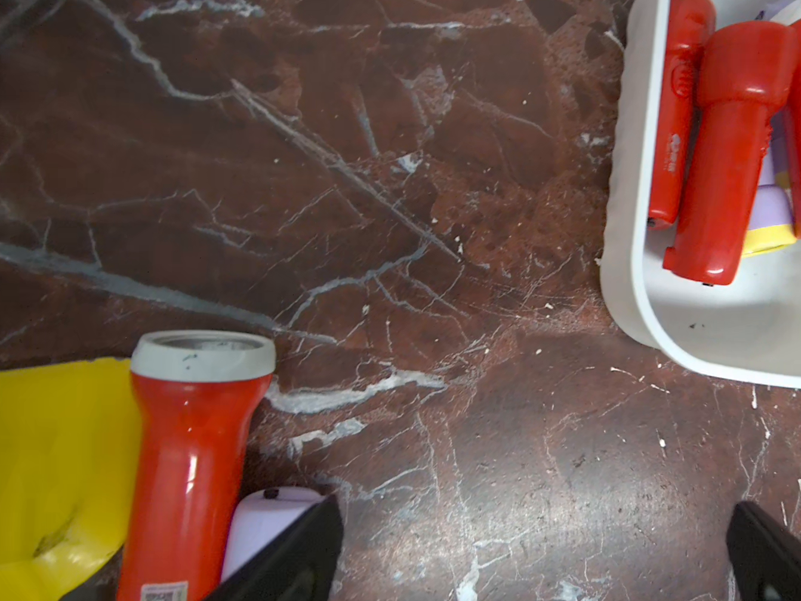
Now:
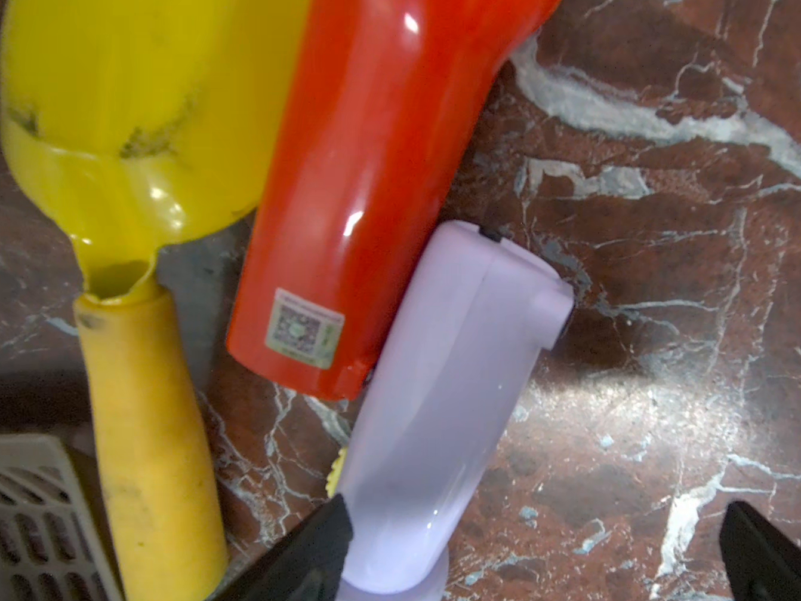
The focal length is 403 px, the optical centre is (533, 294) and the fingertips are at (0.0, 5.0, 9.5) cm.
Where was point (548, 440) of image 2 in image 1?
[360, 594]
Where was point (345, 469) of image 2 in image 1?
out of view
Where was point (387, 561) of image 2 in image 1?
out of view
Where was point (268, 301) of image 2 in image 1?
[137, 596]
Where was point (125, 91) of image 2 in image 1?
[32, 519]
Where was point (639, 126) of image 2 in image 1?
[346, 399]
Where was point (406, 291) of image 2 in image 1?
[225, 548]
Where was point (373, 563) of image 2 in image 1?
out of view
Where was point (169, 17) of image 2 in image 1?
[57, 468]
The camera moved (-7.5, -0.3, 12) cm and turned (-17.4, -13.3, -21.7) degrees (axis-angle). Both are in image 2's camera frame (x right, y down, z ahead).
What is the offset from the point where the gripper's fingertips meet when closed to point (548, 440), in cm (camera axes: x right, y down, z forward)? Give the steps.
Match in image 1: (360, 594)
Lens distortion: small
With the camera's turn undone = (360, 594) rotated by (17.4, 13.3, 21.7) degrees = (419, 372)
Shift in x = 419 - 548 = -129 px
Pixels from centre = 419 - 533 = -114 px
Depth = (focal length * move right - pixels from centre * move ahead) / shift = (403 * (-7.5) - (-114) * 12) / (-129) = (-3022.5 - (-1368)) / (-129) = -1654.5 / (-129) = 12.8 cm
Right of the camera ~ 0.5 cm
Down from the camera ~ 4.3 cm
Offset = (right, down, depth) - fingertips = (0.5, 4.3, 12.8) - (0.0, 5.0, 9.5) = (0.5, -0.7, 3.3) cm
Would the fingertips close on that exact spot? no
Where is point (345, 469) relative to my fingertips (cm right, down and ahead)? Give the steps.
Match in image 1: out of view, so can't triangulate
Depth by eye ~ 10.0 cm
Right of the camera ~ -4.7 cm
Down from the camera ~ 4.1 cm
Offset = (right, down, depth) - fingertips = (-4.7, 4.1, 10.0) - (0.0, 5.0, 9.5) = (-4.7, -0.9, 0.5) cm
Would the fingertips close on that exact spot? maybe
